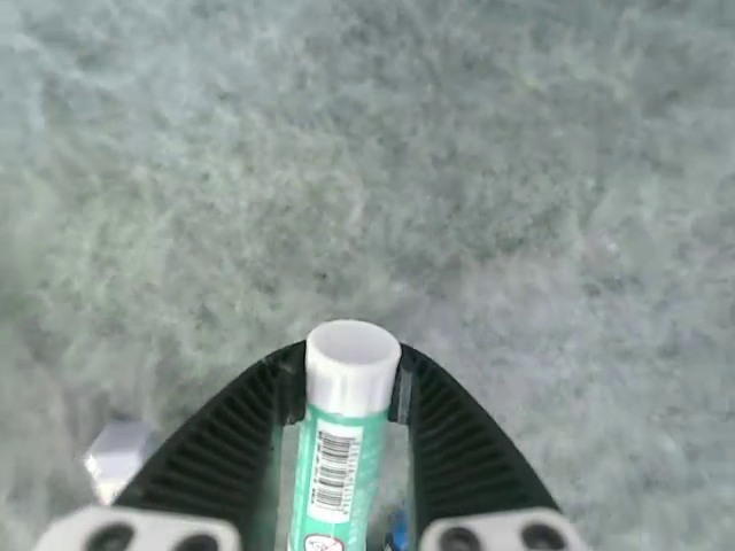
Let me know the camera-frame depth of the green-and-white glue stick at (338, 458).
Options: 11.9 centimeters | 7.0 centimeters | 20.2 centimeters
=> 11.9 centimeters
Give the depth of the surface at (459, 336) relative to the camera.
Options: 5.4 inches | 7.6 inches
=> 5.4 inches
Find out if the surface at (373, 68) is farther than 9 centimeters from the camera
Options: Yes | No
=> Yes
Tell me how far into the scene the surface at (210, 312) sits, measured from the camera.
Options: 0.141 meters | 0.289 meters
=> 0.141 meters
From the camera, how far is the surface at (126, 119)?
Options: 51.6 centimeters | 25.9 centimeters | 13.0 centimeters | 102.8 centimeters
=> 13.0 centimeters
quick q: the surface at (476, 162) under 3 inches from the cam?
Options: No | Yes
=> No
